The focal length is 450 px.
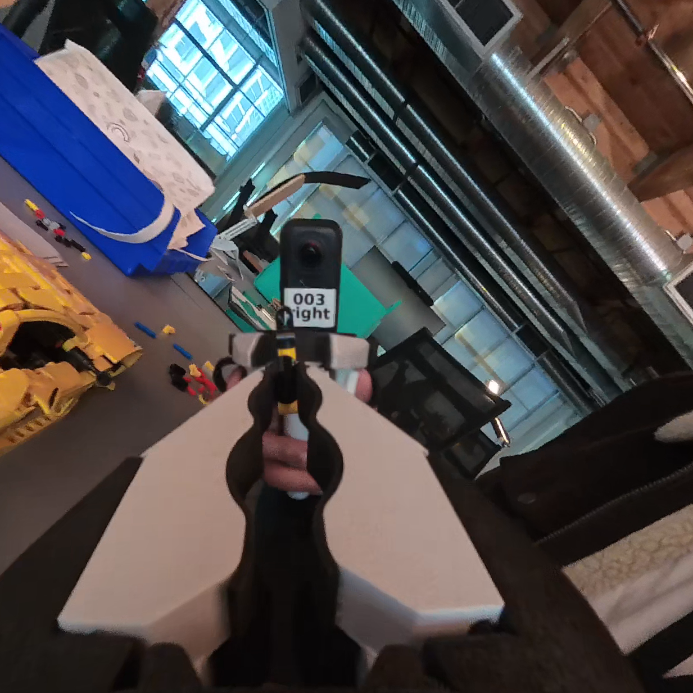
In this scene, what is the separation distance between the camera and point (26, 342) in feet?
0.679

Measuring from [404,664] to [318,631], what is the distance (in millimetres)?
224

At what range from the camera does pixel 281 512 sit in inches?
13.04

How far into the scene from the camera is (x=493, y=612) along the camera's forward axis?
64mm

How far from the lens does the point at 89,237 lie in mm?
520

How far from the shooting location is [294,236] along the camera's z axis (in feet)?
1.102

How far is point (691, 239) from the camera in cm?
406.3

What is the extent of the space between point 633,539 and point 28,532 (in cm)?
33.8

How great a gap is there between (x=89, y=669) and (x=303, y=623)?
22.2 centimetres

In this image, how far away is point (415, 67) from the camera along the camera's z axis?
5.472m

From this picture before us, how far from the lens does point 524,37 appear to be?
3980 millimetres

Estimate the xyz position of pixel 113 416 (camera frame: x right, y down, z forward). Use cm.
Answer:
(-16.0, 4.9, 28.5)

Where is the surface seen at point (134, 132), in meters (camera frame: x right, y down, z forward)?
(-0.294, -0.280, 0.628)

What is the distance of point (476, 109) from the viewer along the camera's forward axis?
17.002ft

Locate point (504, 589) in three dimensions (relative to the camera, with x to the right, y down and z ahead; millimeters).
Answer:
(23, 38, 67)

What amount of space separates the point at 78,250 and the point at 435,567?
0.520 metres
